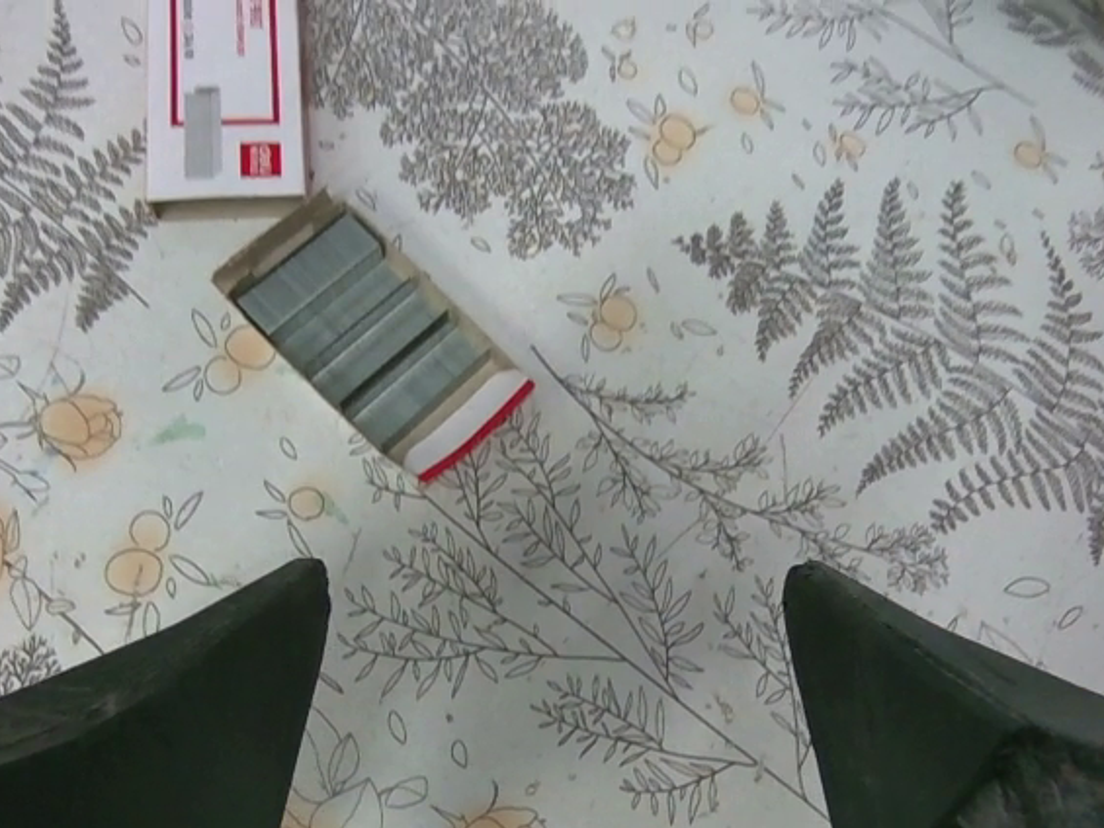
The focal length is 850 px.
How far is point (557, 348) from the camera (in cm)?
22.0
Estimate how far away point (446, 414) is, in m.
0.21
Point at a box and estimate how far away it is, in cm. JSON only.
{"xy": [225, 102], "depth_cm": 21.4}
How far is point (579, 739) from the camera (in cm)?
19.7
